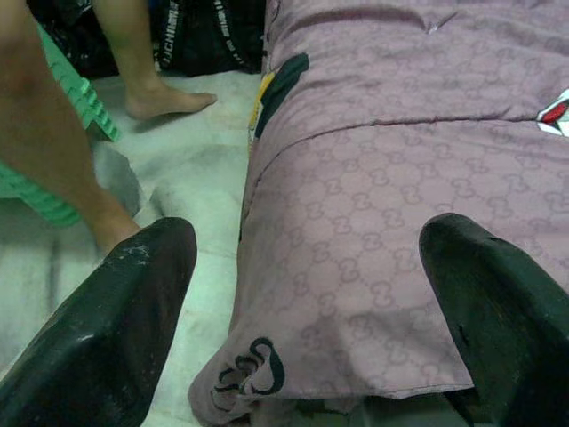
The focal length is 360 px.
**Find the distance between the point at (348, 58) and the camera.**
33.9 cm.

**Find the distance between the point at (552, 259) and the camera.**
18.1 cm.

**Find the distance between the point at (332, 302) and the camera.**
20.3 cm.

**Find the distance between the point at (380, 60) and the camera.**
32.8 cm.

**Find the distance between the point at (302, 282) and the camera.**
22.0 cm.

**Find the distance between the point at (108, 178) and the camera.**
85.6 cm.

